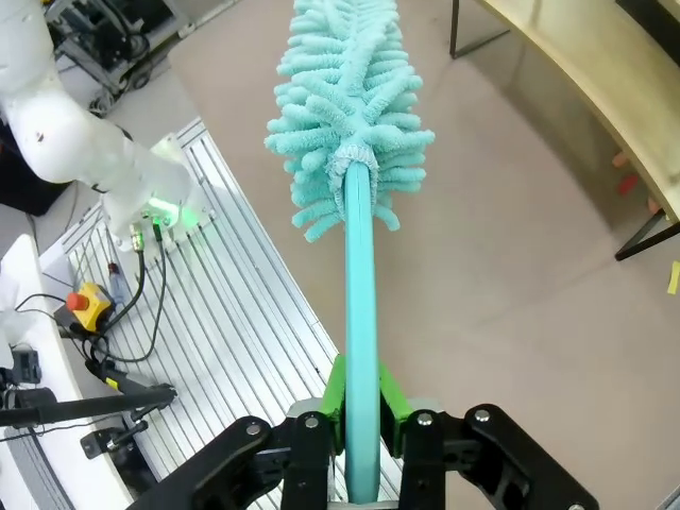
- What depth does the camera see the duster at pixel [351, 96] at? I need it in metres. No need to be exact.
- about 0.15 m
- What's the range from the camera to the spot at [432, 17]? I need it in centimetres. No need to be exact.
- about 56 cm
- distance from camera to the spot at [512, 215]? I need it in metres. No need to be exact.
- about 0.48 m
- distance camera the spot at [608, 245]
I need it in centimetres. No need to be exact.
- about 45 cm
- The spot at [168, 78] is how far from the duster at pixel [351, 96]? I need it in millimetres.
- about 2036 mm
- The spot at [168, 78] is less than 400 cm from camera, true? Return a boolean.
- true
